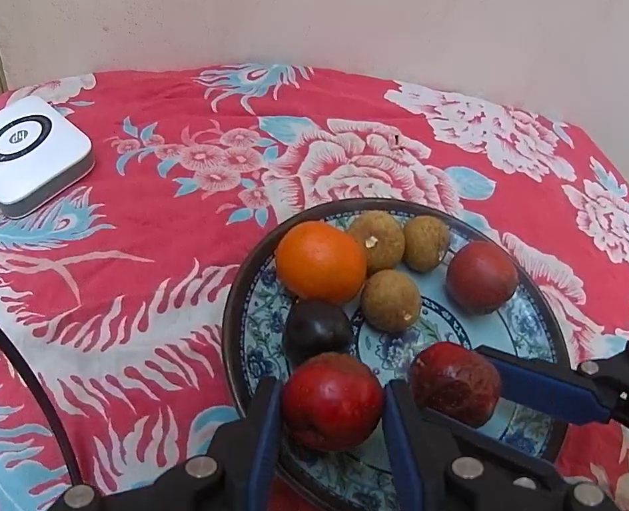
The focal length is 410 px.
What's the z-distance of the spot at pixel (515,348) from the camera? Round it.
The depth is 7 inches.
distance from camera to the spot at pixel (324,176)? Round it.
It's about 9 inches away.
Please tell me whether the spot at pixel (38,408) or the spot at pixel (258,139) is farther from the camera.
The spot at pixel (258,139) is further.
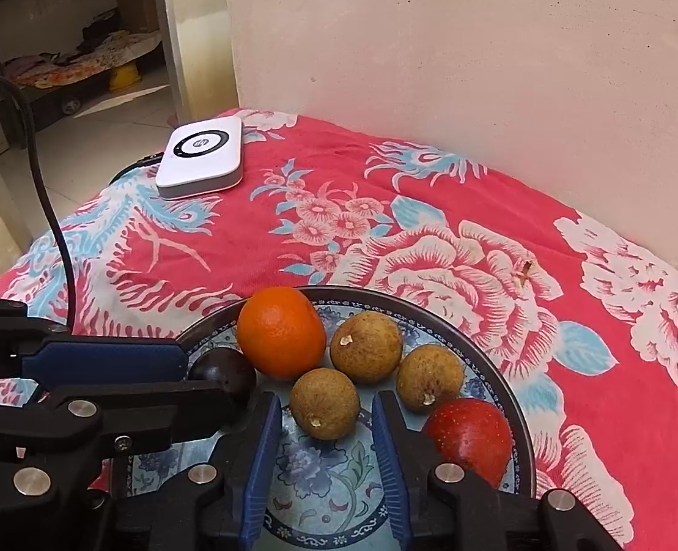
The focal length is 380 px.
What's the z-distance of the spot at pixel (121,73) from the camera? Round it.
The depth is 83 inches.
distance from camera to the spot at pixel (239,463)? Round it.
It's about 3 inches away.
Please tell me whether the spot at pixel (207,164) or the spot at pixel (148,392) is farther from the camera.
The spot at pixel (207,164) is further.
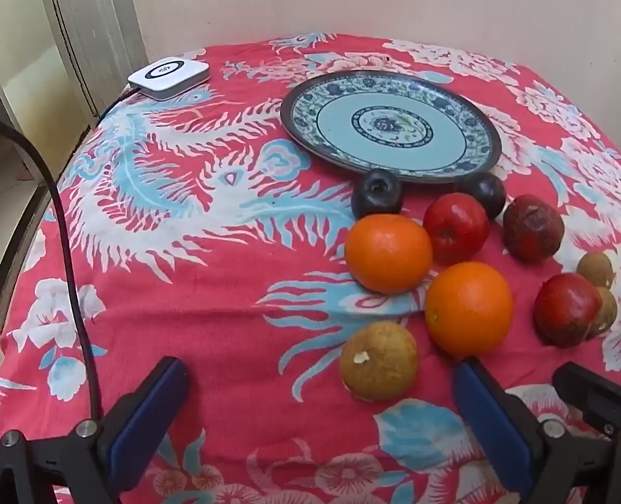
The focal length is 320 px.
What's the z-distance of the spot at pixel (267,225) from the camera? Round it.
The depth is 6 inches.
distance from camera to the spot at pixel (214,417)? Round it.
It's about 4 inches away.
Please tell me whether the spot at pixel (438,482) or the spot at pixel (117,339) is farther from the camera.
The spot at pixel (117,339) is further.
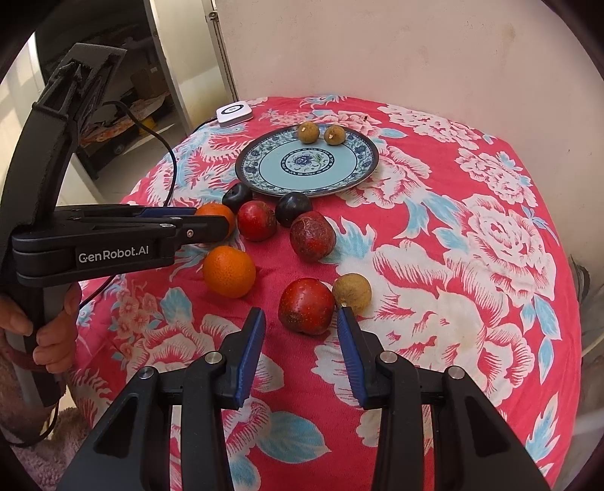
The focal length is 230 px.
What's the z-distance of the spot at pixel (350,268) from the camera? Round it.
The depth is 6 inches.
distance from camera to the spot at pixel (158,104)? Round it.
It's about 77 inches away.
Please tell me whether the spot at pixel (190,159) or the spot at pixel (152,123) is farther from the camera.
The spot at pixel (152,123) is further.
